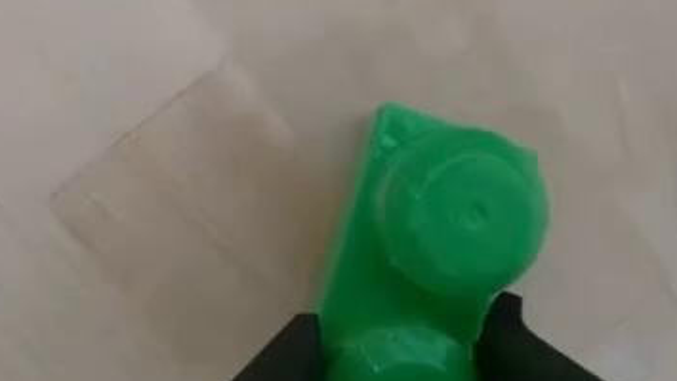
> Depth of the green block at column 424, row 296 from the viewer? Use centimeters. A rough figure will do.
Estimated at 10 cm.
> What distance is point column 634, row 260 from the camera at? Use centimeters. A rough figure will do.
About 14 cm.
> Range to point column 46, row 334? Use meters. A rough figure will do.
Somewhere near 0.12 m.
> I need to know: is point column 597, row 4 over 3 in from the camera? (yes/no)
Yes.
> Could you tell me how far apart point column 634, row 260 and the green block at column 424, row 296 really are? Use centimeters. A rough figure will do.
~6 cm
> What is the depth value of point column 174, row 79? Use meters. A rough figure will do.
The camera is 0.12 m from point column 174, row 79.
